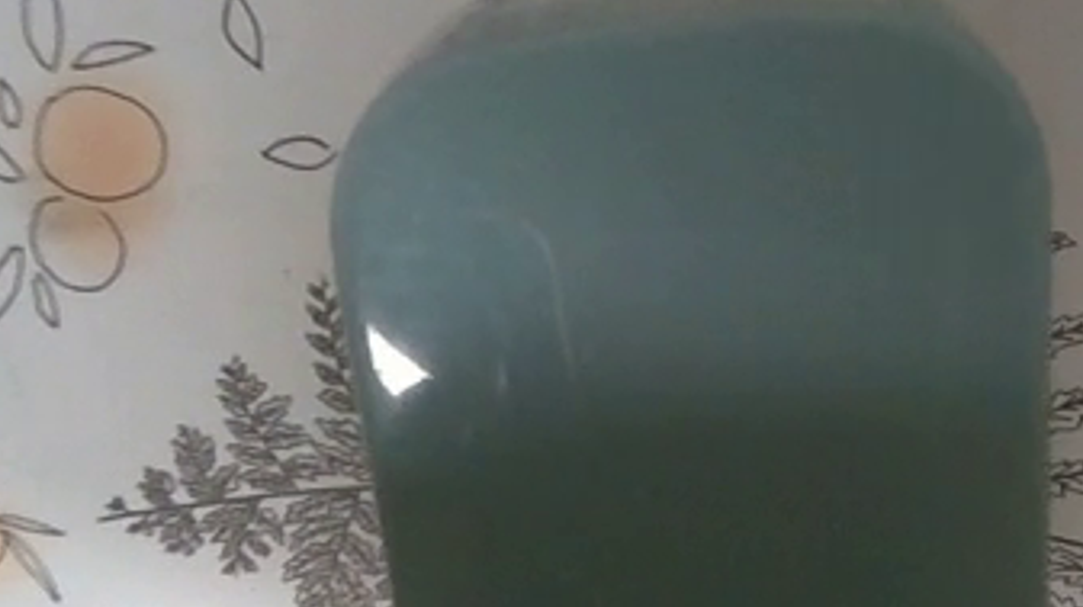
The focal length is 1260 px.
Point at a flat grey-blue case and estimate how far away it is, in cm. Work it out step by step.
Pixel: (702, 576)
Edges: (387, 552), (1046, 552)
Span in the image = 1046 − 387 = 659 px
True span ≈ 3.3 cm
Distance = focal length × true span ÷ span in the image = 1260 × 3.3 ÷ 659 = 6.3 cm
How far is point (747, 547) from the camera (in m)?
0.062
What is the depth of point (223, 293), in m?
0.122
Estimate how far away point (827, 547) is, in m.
0.062
